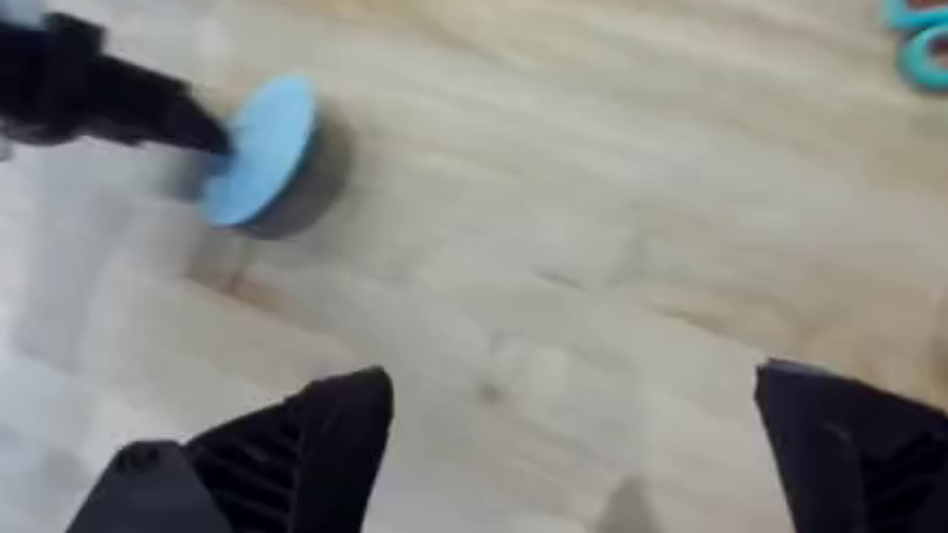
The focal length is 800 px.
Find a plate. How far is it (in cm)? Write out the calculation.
Location: (265, 147)
Edge pixels: (231, 225), (292, 75)
Size in pixels = √((292 - 231)² + (225 - 75)²) = 162 px
Physical size ≈ 11.4 cm
Distance = focal length · physical size / size in pixels = 800 · 11.4 / 162 = 56.3 cm
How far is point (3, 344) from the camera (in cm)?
55.8
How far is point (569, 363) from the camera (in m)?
0.488
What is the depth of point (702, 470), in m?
0.458
